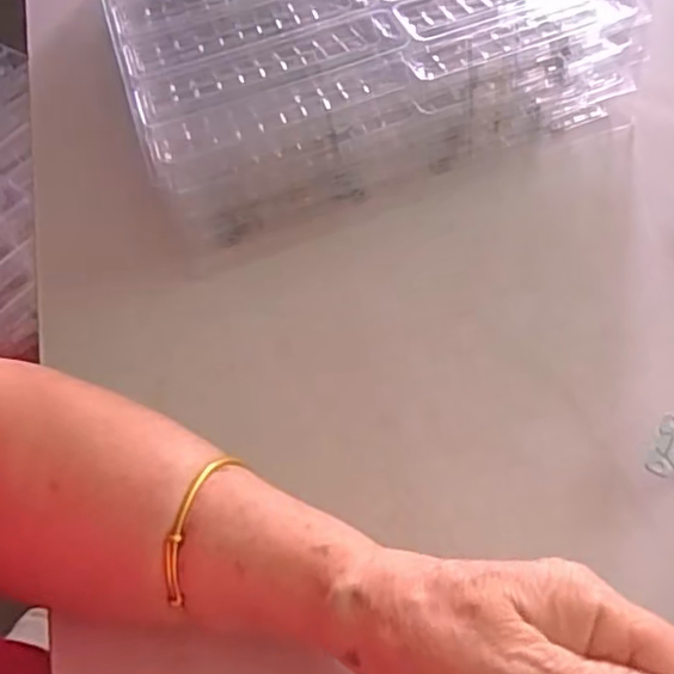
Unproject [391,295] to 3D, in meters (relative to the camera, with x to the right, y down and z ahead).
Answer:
(0.035, -0.028, 0.462)

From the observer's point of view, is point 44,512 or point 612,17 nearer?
point 44,512

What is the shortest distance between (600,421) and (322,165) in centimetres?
22.6

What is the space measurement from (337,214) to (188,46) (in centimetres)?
16.0

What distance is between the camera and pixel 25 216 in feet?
2.640

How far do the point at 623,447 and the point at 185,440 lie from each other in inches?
8.75

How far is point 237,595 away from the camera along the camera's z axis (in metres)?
0.322

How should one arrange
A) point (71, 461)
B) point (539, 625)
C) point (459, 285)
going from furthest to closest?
point (459, 285)
point (71, 461)
point (539, 625)

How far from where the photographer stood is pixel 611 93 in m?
0.493

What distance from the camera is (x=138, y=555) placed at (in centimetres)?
33.6

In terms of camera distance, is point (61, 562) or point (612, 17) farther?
point (612, 17)

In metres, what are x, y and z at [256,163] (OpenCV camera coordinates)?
(-0.051, -0.110, 0.445)

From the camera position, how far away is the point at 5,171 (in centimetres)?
83.3

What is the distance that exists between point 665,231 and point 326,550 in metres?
0.307

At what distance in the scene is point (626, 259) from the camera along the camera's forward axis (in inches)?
17.91

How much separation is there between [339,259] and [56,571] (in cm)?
23.7

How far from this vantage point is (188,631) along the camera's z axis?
0.360 metres

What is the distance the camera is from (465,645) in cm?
26.9

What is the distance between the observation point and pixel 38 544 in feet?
1.148

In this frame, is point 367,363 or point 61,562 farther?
point 367,363

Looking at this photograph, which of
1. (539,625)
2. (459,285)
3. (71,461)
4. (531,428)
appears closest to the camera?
(539,625)

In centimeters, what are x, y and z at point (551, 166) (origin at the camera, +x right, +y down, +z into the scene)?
(15.4, -12.3, 50.2)

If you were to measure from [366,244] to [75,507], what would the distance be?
0.237 metres
